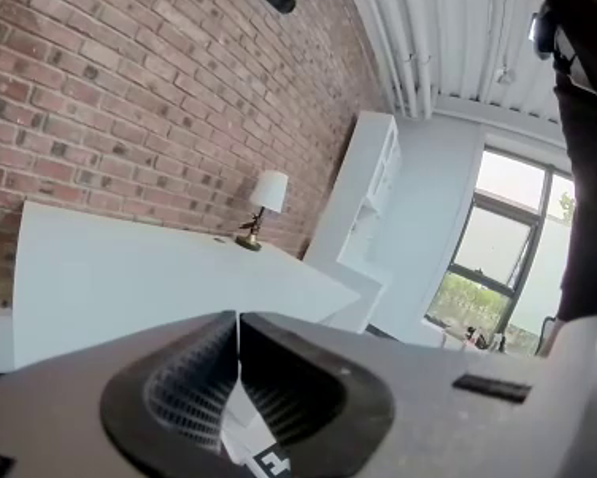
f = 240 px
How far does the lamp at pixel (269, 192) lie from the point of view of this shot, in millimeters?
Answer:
1060
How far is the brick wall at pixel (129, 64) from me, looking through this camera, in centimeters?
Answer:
45.3
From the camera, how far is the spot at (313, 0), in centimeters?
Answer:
93.3
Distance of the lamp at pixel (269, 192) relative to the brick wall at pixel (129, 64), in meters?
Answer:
0.752
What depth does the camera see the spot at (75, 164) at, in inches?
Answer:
18.1
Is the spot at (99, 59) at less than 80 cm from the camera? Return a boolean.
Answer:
true
